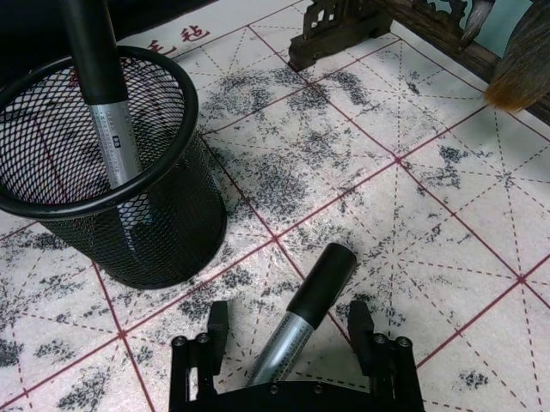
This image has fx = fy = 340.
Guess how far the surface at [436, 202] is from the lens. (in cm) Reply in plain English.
The depth of the surface at [436, 202] is 21.4 centimetres.
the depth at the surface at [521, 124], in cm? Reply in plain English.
From the viewpoint of this photo, the surface at [521, 124] is 24.3 centimetres away.
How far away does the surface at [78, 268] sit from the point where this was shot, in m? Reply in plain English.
Looking through the camera, the surface at [78, 268] is about 0.202 metres away.
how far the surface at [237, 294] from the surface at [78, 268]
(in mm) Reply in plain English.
Measured point to point, the surface at [237, 294] and the surface at [78, 268] are 99 millimetres apart.
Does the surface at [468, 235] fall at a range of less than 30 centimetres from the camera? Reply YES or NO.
YES.
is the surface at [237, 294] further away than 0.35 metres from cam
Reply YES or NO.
NO.
